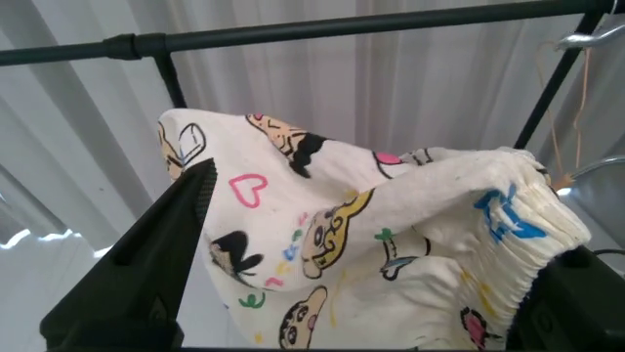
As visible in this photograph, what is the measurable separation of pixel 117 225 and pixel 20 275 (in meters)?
0.49

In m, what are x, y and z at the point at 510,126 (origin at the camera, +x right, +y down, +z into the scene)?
(0.793, -0.201, 1.253)

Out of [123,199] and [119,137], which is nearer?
[119,137]

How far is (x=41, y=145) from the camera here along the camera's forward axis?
43.39 inches

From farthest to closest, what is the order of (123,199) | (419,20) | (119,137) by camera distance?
(123,199)
(119,137)
(419,20)

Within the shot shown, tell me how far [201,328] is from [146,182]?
0.62 m

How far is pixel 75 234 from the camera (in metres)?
1.54

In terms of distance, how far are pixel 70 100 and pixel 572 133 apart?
189.5 centimetres

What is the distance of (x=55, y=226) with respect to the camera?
1.50 meters

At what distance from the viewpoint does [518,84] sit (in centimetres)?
112.6

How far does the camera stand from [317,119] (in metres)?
1.18

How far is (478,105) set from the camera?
1.17 m

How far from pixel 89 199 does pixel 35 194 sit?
0.20 meters

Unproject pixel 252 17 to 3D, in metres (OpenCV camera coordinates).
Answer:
(-0.167, -0.465, 0.920)

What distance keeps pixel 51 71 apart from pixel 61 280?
0.96 metres

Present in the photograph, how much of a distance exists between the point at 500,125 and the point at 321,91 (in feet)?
2.37

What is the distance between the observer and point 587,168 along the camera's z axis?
4.915ft

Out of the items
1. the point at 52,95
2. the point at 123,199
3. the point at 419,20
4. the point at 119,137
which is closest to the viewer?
the point at 419,20

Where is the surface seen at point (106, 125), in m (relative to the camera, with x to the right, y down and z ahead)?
(-0.707, -0.180, 1.098)

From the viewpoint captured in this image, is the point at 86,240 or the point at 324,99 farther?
the point at 86,240

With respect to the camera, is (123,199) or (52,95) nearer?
(52,95)

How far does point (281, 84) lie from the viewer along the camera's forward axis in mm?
1071

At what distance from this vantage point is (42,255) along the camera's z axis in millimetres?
1477
